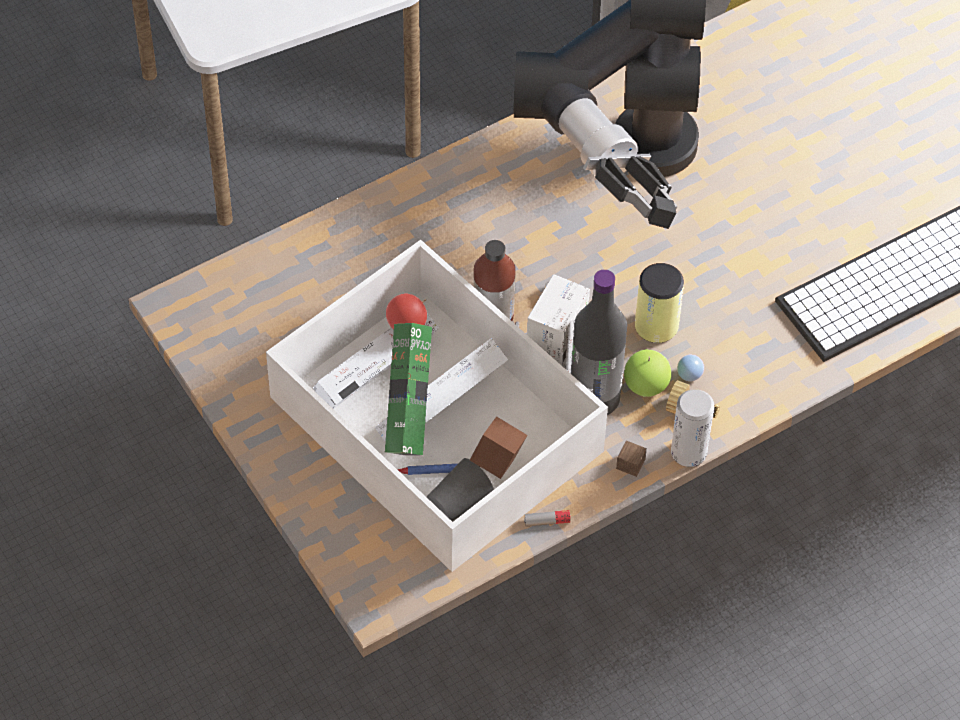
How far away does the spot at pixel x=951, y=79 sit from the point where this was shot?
4.40 m
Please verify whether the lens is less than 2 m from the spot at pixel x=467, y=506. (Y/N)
N
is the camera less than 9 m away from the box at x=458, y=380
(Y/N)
Y
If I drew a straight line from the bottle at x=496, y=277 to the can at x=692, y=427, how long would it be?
0.37 m
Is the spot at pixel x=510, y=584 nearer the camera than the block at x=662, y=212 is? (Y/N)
N
